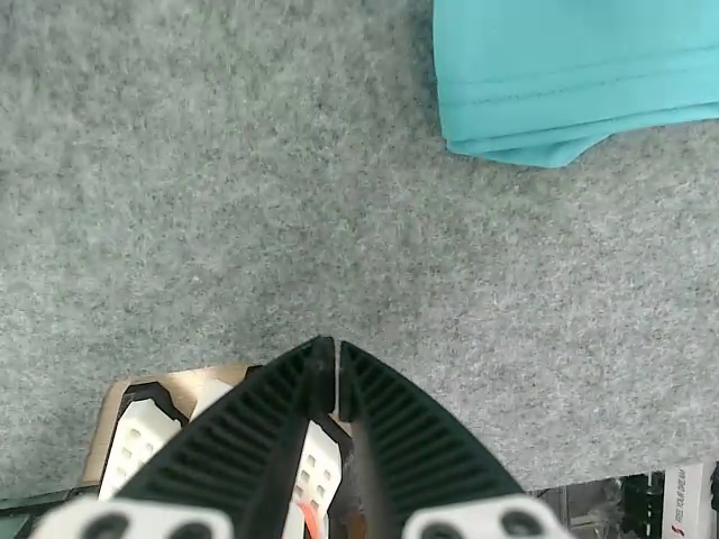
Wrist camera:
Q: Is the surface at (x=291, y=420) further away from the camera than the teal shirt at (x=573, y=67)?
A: no
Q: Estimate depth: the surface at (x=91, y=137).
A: approximately 19.3 centimeters
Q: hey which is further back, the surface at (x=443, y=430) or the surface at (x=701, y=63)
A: the surface at (x=701, y=63)
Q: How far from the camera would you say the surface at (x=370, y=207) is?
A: approximately 20.5 centimeters
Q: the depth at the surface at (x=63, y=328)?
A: approximately 21.8 centimeters
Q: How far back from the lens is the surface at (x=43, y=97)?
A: approximately 18.7 centimeters
